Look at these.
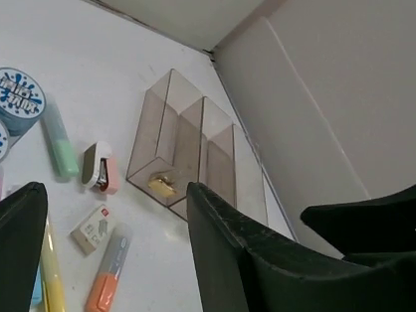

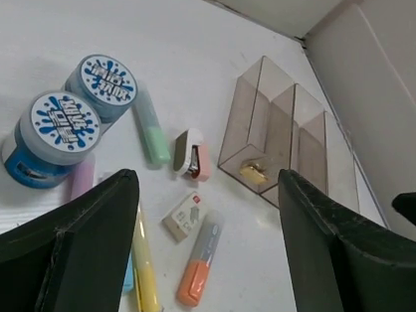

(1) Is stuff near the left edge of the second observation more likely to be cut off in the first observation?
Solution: Yes.
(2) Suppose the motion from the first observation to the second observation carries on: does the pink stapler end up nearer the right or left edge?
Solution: Right.
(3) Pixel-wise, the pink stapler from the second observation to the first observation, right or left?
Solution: Left.
